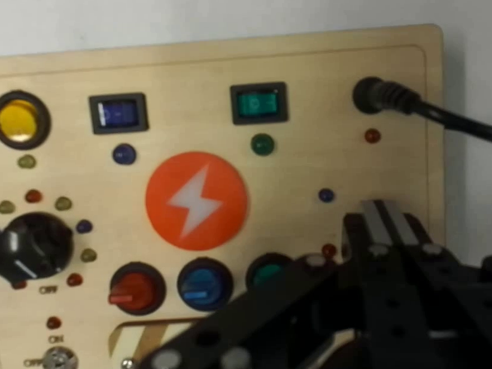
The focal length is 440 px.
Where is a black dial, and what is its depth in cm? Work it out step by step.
Pixel: (32, 245)
Opposite edges: (18, 217), (41, 278)
Apparent size = sqrt((41 - 18)**2 + (278 - 217)**2) = 65 px
Physical size ~ 2.7 cm
Distance from the camera = focal length * physical size / apparent size = 440 * 2.7 / 65 = 18.3 cm
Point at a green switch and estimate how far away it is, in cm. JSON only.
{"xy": [258, 104], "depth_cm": 17.1}
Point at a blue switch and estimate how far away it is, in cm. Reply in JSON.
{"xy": [120, 112], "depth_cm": 17.5}
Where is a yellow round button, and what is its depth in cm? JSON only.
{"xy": [20, 120], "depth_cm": 17.7}
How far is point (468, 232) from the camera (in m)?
0.199
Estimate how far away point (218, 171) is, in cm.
17.7
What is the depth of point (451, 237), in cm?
20.0
